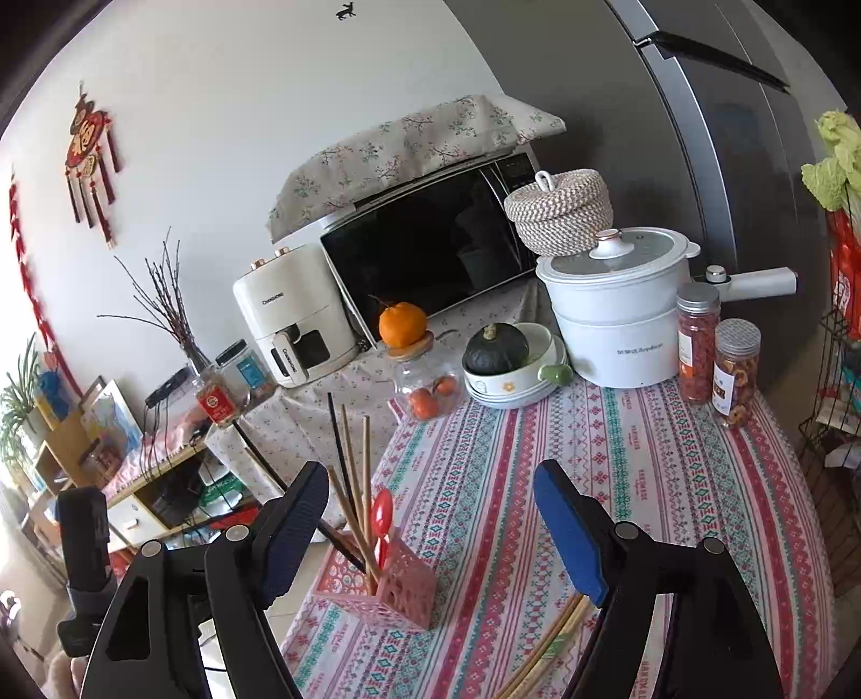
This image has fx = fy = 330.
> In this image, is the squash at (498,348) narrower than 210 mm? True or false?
true
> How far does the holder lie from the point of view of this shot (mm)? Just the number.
240
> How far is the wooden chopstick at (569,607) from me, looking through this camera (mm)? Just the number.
222
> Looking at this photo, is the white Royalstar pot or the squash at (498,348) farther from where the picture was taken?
squash
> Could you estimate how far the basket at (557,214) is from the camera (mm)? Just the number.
377
